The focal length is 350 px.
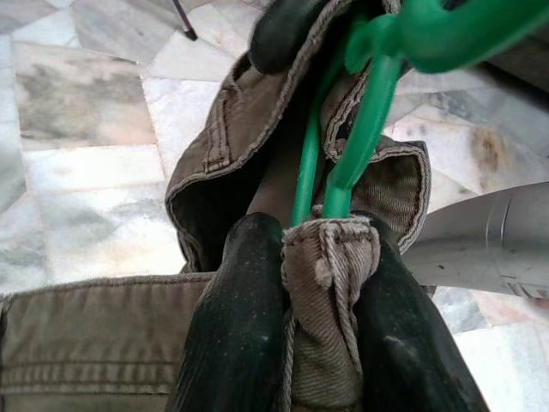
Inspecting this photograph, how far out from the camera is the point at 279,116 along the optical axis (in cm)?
10.1

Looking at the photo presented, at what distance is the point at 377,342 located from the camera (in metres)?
0.06

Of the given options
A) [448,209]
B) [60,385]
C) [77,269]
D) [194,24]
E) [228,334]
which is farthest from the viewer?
[194,24]

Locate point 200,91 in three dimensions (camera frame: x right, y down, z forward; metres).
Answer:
(-0.220, -0.325, 0.984)

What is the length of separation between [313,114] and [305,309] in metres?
0.06

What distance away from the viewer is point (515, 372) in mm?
778

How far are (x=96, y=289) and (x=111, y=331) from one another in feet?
0.05

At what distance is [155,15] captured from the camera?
1071 mm

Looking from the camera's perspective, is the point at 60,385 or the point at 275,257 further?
the point at 60,385

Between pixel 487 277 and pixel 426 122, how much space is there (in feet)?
2.90

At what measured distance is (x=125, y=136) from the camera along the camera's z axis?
883 millimetres

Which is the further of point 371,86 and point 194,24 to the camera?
point 194,24

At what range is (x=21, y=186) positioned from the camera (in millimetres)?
786

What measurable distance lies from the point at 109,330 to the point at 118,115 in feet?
3.04

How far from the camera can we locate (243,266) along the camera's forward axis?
0.07 metres

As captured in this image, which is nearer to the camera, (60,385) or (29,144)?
(60,385)

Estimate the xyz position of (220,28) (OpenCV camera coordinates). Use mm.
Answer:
(-182, -566, 1103)

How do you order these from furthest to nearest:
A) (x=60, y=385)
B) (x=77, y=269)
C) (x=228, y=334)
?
(x=77, y=269) → (x=60, y=385) → (x=228, y=334)

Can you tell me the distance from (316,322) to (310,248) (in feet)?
0.04

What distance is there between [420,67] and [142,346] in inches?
3.88

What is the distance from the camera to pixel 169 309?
0.324ft

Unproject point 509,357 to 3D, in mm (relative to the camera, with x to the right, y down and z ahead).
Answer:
(529, 345, 788)

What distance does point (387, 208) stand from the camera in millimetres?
112
